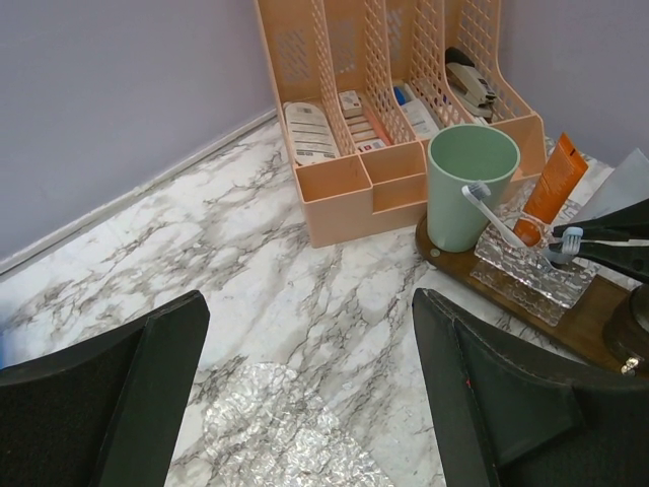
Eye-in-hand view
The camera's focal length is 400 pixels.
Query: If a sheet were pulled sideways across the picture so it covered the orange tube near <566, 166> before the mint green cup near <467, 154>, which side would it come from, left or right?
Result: Right
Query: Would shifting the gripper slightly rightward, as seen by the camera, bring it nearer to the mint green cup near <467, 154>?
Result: Yes
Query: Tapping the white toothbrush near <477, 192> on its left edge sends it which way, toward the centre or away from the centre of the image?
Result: Away from the centre
